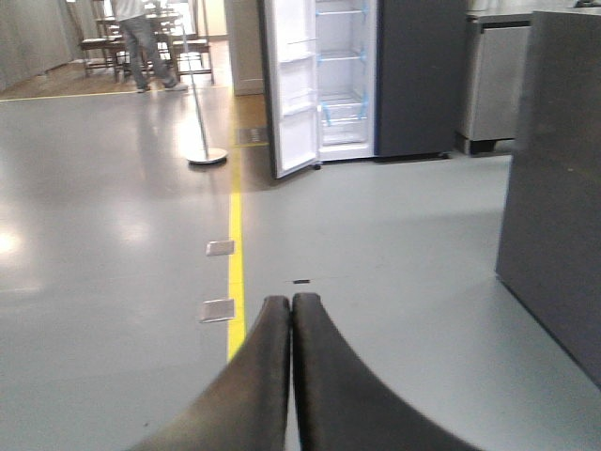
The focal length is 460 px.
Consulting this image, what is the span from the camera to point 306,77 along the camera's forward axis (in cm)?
252.0

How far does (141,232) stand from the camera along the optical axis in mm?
2181

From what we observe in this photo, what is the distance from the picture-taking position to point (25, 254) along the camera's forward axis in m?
2.056

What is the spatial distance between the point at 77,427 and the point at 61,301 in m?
0.628

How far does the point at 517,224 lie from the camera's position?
5.045 feet

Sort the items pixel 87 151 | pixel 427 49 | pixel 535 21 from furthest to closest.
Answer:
1. pixel 87 151
2. pixel 427 49
3. pixel 535 21

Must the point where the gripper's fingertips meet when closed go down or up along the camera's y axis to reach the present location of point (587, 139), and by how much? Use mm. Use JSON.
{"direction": "up", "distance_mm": 200}

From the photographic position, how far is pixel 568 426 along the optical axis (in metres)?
1.125

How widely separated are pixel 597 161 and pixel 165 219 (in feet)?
5.891

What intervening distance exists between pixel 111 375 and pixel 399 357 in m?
0.837

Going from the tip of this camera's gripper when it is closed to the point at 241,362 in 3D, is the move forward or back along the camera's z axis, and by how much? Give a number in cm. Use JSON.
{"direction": "back", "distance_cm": 3.6}

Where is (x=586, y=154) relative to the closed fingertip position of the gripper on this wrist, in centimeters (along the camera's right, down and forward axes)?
(75.9, -16.3, 107.7)

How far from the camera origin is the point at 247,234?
2.102 metres

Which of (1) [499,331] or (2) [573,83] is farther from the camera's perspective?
(1) [499,331]

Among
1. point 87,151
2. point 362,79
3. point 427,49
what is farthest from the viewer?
point 87,151

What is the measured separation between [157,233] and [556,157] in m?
1.626

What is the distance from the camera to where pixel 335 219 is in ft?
7.205

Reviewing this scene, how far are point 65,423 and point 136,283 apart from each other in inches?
25.02

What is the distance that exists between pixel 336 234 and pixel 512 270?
0.722 m

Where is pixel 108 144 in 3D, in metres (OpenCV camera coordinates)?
(-1.390, -0.478, 3.581)

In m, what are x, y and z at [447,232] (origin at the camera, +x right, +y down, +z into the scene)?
(0.685, 0.113, 2.021)

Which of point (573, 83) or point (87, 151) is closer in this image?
point (573, 83)

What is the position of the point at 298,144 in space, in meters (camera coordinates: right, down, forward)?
(0.048, -0.352, 2.622)

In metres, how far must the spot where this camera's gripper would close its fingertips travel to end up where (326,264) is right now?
1.736

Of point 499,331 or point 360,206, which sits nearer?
point 499,331

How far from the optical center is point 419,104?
272.4cm

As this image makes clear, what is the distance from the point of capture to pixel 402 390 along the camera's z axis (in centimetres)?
125.3
